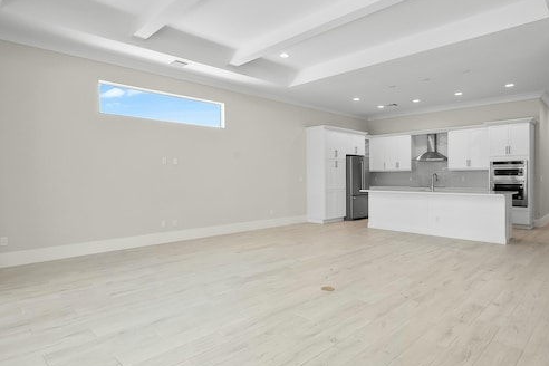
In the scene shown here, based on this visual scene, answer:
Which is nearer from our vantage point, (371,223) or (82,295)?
(82,295)

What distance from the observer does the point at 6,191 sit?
4.61 meters

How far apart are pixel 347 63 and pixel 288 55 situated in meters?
1.06

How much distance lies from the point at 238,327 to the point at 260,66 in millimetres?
4926

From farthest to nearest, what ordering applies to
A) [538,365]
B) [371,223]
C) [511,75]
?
[371,223] → [511,75] → [538,365]

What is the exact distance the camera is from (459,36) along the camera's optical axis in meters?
4.21

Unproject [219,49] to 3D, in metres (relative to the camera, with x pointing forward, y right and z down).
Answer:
(5.52, -0.90, -2.24)

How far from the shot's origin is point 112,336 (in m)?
2.55

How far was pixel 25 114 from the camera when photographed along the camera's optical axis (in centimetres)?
472

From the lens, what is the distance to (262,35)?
496 cm

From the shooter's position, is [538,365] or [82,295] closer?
[538,365]

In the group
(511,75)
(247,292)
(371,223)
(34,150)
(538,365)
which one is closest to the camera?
(538,365)

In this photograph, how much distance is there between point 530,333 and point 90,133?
5795 mm

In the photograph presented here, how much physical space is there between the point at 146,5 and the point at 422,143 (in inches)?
296

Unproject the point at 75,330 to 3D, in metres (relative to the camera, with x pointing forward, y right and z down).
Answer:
(2.68, -1.49, 1.12)

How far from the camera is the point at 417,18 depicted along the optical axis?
4147mm

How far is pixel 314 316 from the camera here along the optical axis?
2.71 metres

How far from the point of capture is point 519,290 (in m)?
3.13

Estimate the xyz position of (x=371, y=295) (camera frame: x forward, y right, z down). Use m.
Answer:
(3.13, 0.94, 1.08)

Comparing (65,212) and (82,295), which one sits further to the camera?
(65,212)

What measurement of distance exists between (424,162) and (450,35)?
16.7 feet

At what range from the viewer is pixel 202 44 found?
5.32 metres

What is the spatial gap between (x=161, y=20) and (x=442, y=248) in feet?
16.8
